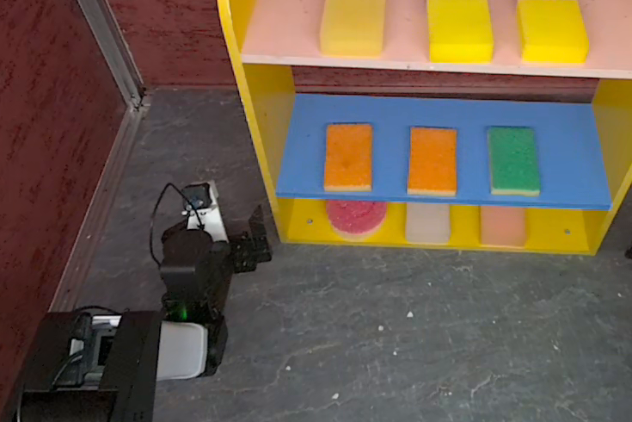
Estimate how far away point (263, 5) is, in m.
0.766
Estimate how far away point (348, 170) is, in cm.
91.2
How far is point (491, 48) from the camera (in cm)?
68.6
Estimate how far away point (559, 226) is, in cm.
102.1
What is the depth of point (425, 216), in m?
1.012
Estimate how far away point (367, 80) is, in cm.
126.7
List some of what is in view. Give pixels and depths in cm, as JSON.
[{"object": "pale yellow sponge", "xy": [352, 26], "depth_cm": 69.9}, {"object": "orange sponge", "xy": [348, 148], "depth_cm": 94.2}, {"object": "white sponge", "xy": [430, 225], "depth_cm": 100.1}, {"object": "green yellow scouring sponge", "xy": [514, 152], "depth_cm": 93.8}, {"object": "peach orange sponge", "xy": [500, 226], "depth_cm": 100.0}, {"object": "round pink smiley sponge", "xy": [351, 216], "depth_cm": 99.7}]
